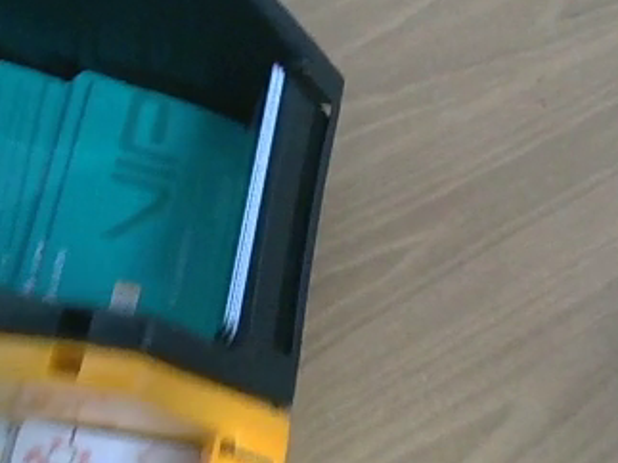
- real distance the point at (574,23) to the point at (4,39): 9 inches
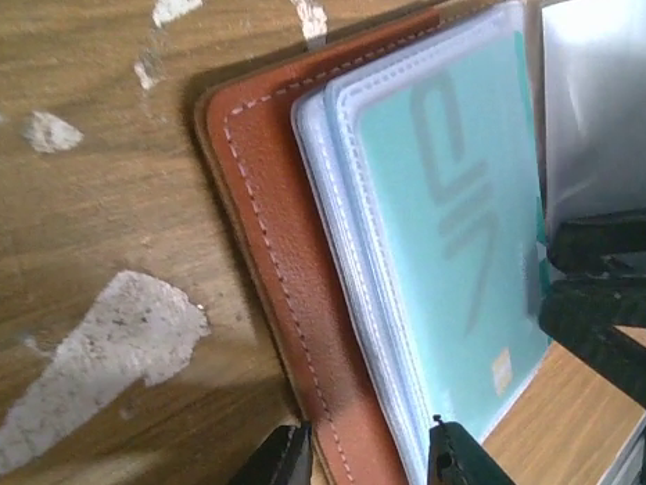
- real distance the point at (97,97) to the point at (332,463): 3 inches
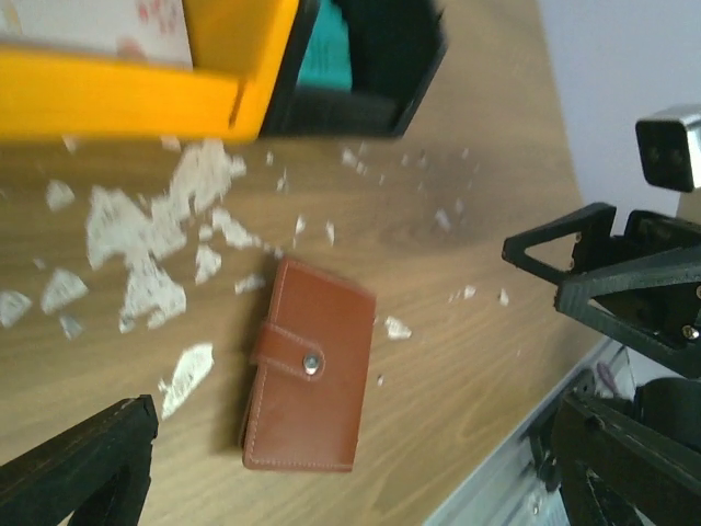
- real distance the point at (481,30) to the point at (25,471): 22 inches
